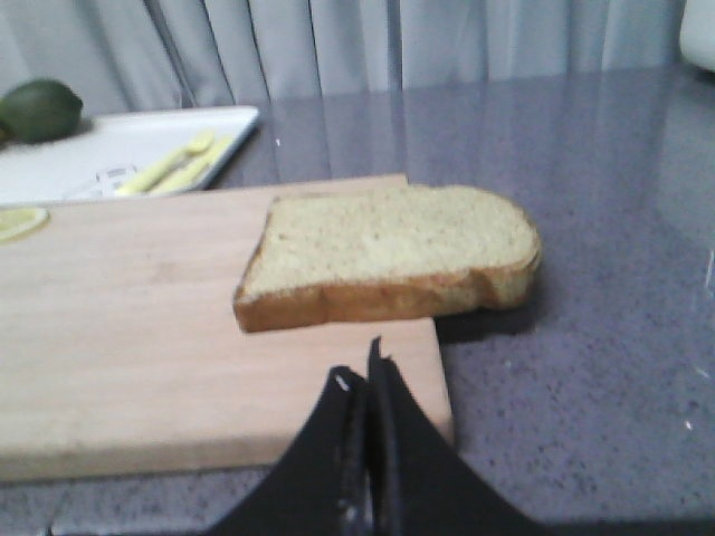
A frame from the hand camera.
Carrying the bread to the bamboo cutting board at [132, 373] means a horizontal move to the left in the frame.
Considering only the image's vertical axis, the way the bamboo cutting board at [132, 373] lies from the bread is down.
